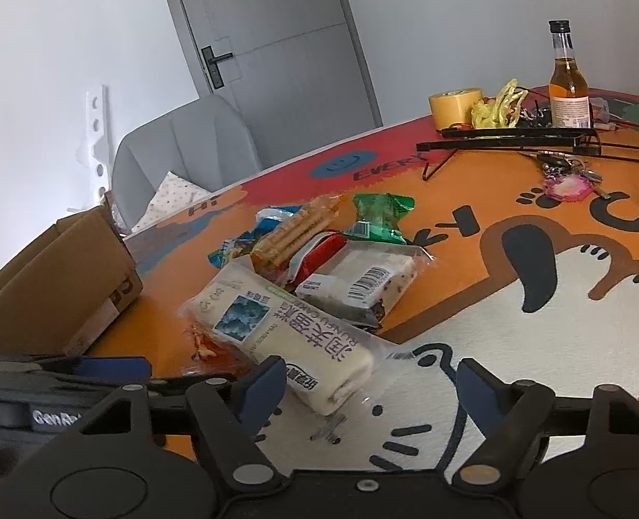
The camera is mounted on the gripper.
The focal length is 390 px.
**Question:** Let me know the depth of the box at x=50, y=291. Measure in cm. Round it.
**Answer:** approx. 28 centimeters

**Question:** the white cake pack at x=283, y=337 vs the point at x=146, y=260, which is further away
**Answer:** the point at x=146, y=260

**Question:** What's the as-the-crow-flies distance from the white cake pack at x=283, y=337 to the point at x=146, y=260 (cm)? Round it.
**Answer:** approx. 35 centimeters

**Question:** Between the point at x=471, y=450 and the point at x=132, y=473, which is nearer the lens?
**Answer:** the point at x=132, y=473

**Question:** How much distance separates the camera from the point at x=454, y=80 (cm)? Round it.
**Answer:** approx. 117 centimeters

